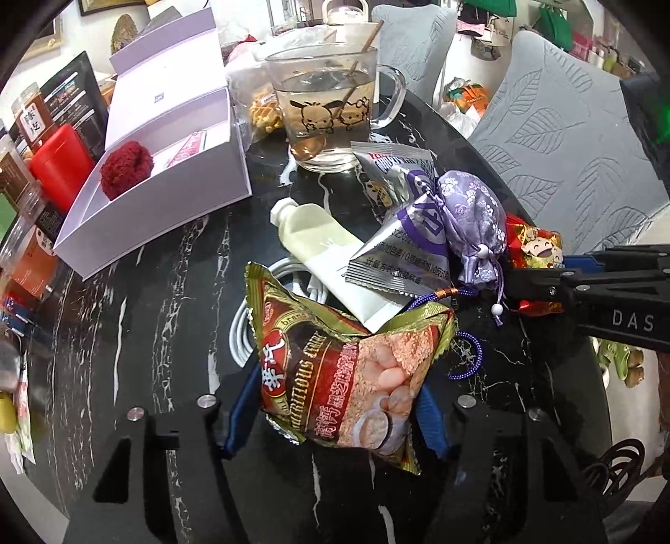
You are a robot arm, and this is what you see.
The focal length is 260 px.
**Question:** Distance of the open white box seen at (176, 197) from the lens?
**Answer:** 176 mm

**Question:** Distance of the cream tube seen at (322, 251) from the lens?
**Answer:** 140 mm

**Question:** Distance of the dark red knitted ball seen at (127, 170) from the lens?
**Answer:** 210 mm

**Question:** Distance of the spot at (171, 94) from the lens?
**Answer:** 251 mm

**Question:** Distance of the spot at (324, 297) from the lens?
**Answer:** 147 mm

